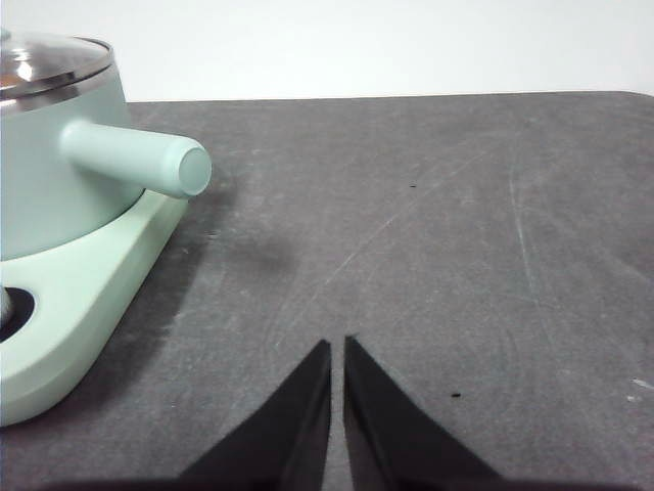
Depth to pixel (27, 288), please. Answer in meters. approx. 0.245 meters
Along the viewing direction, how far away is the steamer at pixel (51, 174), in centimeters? approx. 25.8 centimeters
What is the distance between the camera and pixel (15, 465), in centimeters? approx. 22.0 centimeters
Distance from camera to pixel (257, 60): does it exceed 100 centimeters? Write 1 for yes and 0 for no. 0
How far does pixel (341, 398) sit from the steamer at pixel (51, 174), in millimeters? approx. 203 millimeters
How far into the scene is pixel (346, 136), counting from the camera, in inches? approx. 22.6 inches
